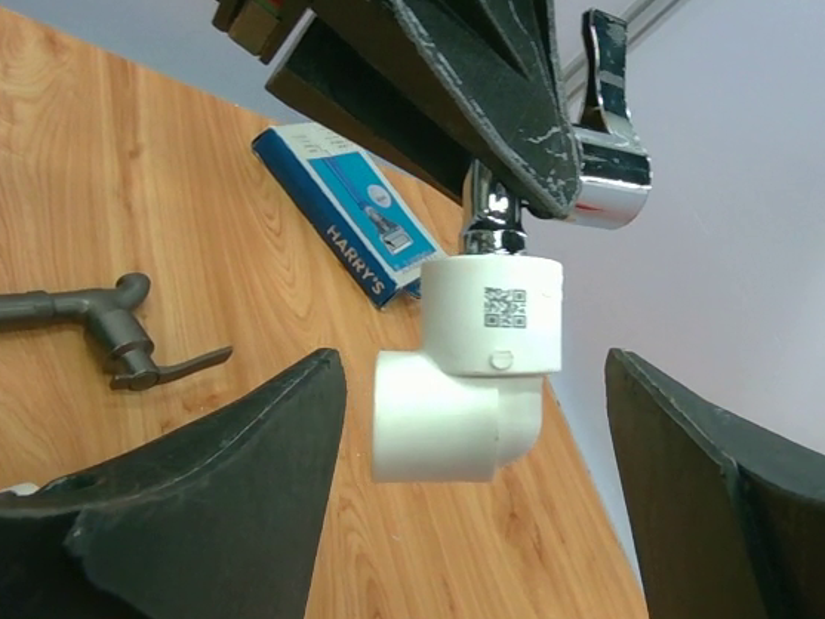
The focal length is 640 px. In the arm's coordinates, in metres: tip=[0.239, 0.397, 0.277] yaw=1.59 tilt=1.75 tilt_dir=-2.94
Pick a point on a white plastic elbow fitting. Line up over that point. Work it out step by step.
White plastic elbow fitting: at (488, 320)
Spot straight below the gripper: (448, 374)
Gap right in the image ≈ 0.000 m
Gap up in the image ≈ 0.010 m
Image right, in the arm's axes = (cos(yaw), sin(yaw)) = (cos(1.59), sin(1.59)) = (-0.019, 1.000)
Image up, in the arm's axes = (-sin(yaw), cos(yaw)) = (-1.000, -0.019)
Move = gap right × image right + gap up × image up = 0.000 × (-0.019, 1.000) + 0.010 × (-1.000, -0.019) = (-0.010, 0.000) m
Target = tip + move = (0.239, 0.397) + (-0.010, 0.000) = (0.229, 0.397) m
Length of the move = √((-0.010)² + 0.000²) = 0.010 m
Lined up before the move (within 0.02 m)? 0.010 < 0.02, so yes
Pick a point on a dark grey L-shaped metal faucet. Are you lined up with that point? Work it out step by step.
Dark grey L-shaped metal faucet: at (65, 311)
Spot straight below the gripper: (448, 374)
Gap right in the image ≈ -0.087 m
Gap up in the image ≈ 0.167 m
Image right, in the arm's axes = (cos(yaw), sin(yaw)) = (cos(1.59), sin(1.59)) = (-0.019, 1.000)
Image up, in the arm's axes = (-sin(yaw), cos(yaw)) = (-1.000, -0.019)
Move = gap right × image right + gap up × image up = -0.087 × (-0.019, 1.000) + 0.167 × (-1.000, -0.019) = (-0.165, -0.090) m
Target = tip + move = (0.239, 0.397) + (-0.165, -0.090) = (0.074, 0.307) m
Length of the move = √((-0.165)² + (-0.090)²) = 0.188 m
Lined up (within 0.02 m)? 0.188 ≥ 0.02, so no
